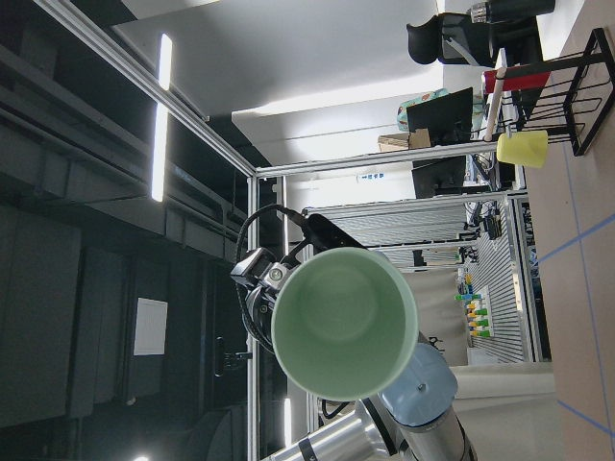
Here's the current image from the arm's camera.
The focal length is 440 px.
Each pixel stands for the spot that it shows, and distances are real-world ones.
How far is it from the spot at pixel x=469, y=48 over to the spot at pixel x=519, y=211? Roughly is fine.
It's about 1.5 metres.

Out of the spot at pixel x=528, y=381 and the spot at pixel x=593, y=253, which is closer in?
The spot at pixel x=593, y=253 is nearer the lens.

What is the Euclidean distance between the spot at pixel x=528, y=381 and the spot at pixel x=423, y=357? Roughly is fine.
That's roughly 1.6 metres.

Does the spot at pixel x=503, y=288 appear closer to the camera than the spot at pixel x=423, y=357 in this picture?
No

